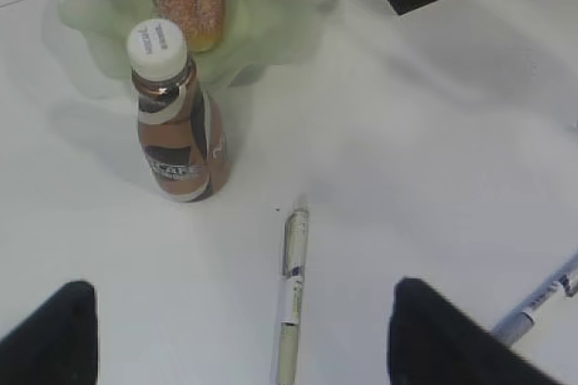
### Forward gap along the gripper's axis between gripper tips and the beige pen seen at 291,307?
251 mm

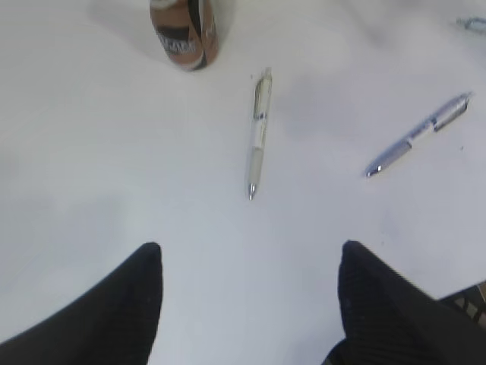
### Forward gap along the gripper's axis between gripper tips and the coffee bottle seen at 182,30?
254 mm

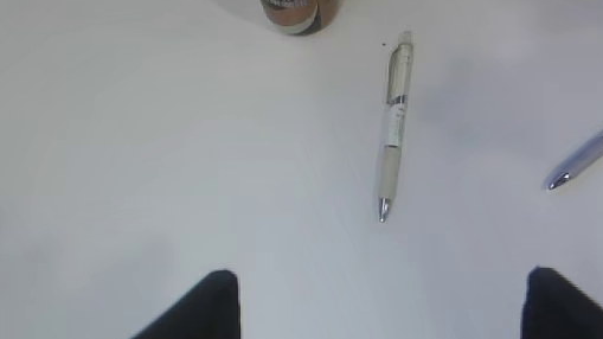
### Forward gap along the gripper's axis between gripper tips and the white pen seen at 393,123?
301 mm

